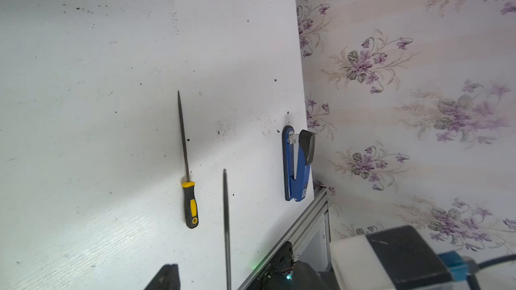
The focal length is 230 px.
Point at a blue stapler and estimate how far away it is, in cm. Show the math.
Pixel: (296, 180)
Opposite edges: (298, 134), (298, 201)
Apparent size = 201 - 134 = 67 px
Actual size ≈ 13.8 cm
Depth = focal length · actual size / apparent size = 230 · 13.8 / 67 = 47.4 cm
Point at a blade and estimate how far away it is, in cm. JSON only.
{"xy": [178, 91], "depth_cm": 29.8}
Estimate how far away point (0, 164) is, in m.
0.186
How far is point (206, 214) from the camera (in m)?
0.349
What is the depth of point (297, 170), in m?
0.487
